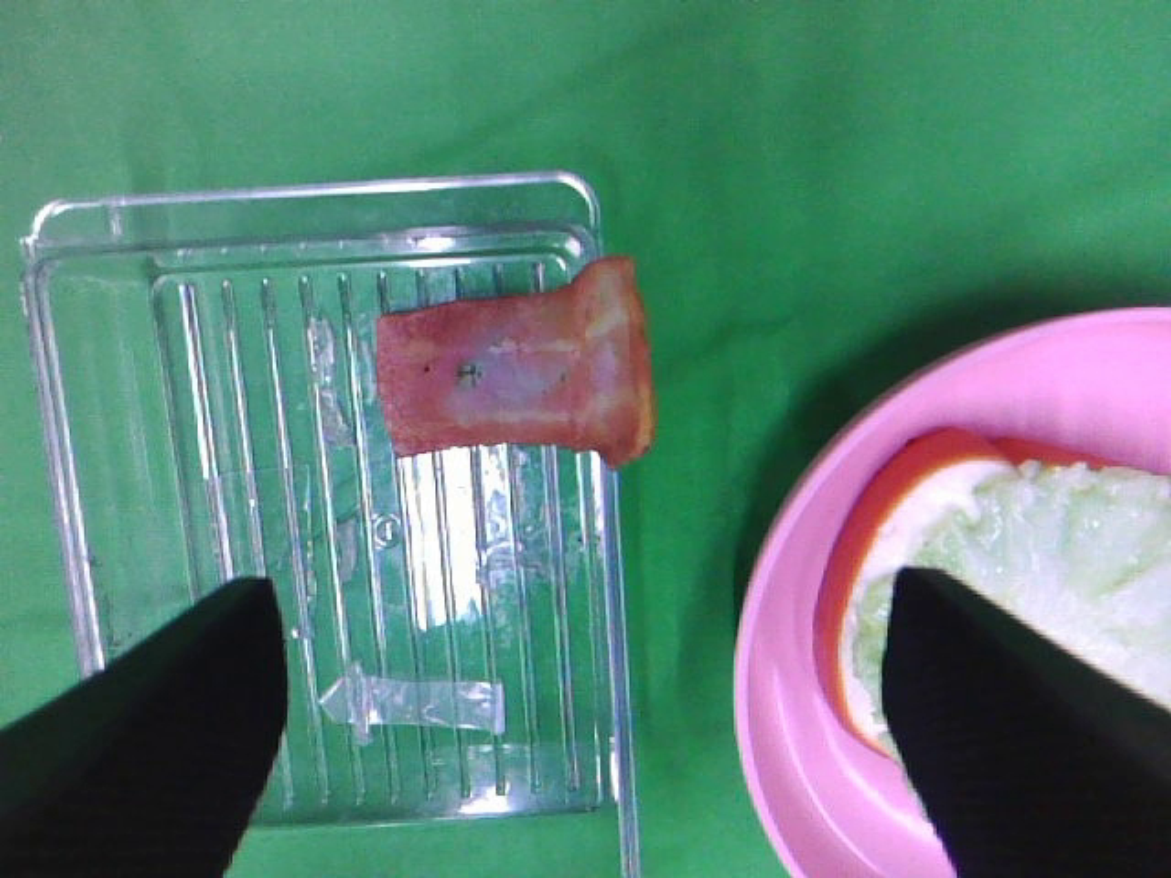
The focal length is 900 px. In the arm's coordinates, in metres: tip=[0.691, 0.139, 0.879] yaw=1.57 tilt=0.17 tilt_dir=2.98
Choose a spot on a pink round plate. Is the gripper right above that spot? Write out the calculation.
Pink round plate: at (1080, 383)
Spot straight below the gripper: (561, 431)
Gap right in the picture ~ 0.142 m
Gap up in the picture ~ 0.013 m
Picture right, in the arm's axes = (cos(yaw), sin(yaw)) = (cos(1.57), sin(1.57)) = (0.001, 1.000)
Picture up, in the arm's axes = (-sin(yaw), cos(yaw)) = (-1.000, 0.001)
Move = gap right * picture right + gap up * picture up = 0.142 * (0.001, 1.000) + 0.013 * (-1.000, 0.001) = (-0.013, 0.142) m
Goal = tip + move = (0.691, 0.139) + (-0.013, 0.142) = (0.678, 0.281) m
Length of the move = sqrt((-0.013)**2 + 0.142**2) = 0.143 m
Lined up (within 0.02 m)? 0.143 >= 0.02, so no
